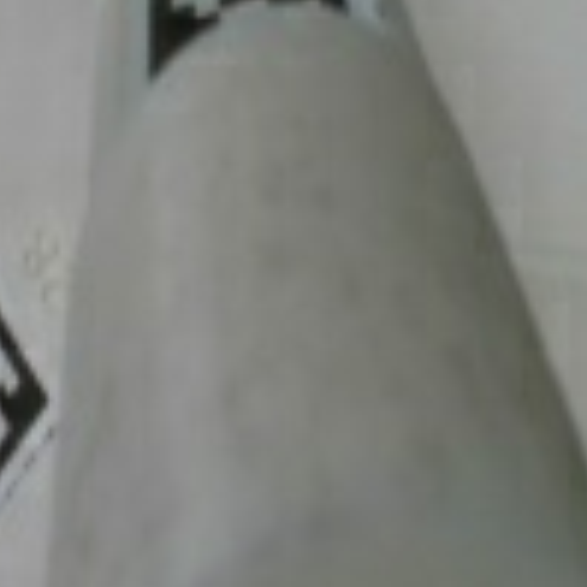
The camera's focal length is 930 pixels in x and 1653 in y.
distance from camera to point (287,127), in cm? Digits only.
7.2
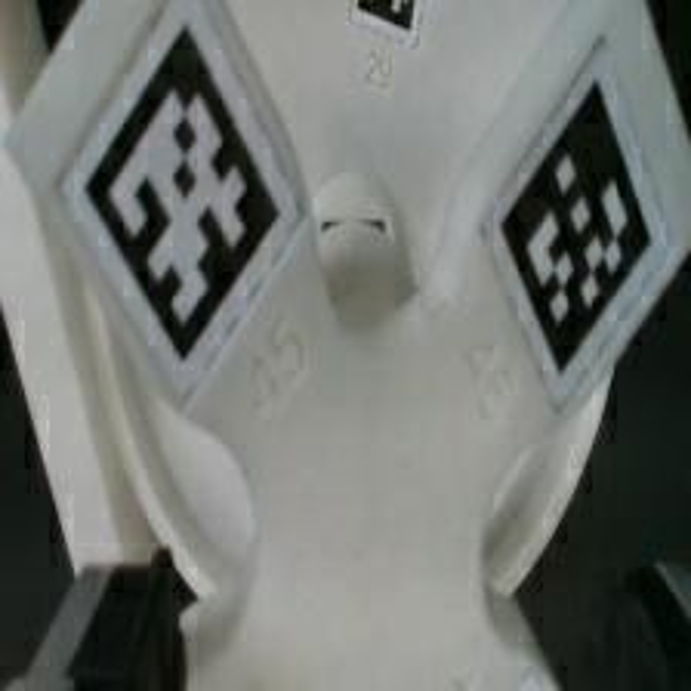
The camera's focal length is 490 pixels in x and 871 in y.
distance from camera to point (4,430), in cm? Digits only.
21.0
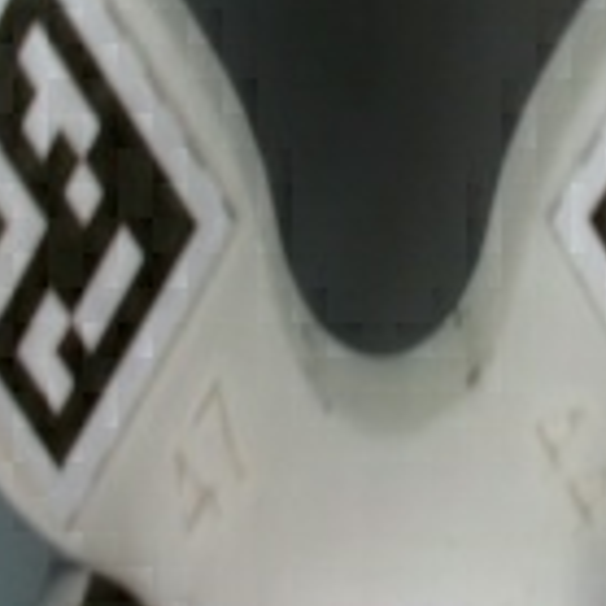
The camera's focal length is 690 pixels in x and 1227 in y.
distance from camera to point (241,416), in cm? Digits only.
6.7
